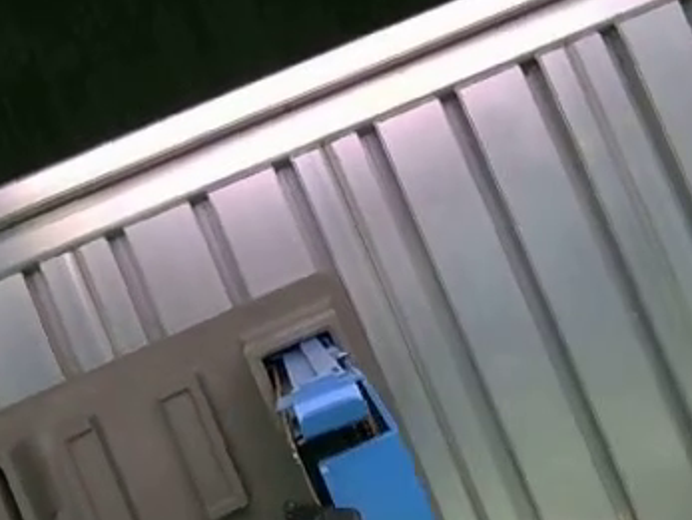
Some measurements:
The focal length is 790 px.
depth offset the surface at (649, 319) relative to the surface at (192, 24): -75 centimetres
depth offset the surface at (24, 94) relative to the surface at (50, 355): 76 centimetres
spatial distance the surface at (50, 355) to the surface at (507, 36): 25 centimetres
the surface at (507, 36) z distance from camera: 36 centimetres
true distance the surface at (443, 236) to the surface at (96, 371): 16 centimetres
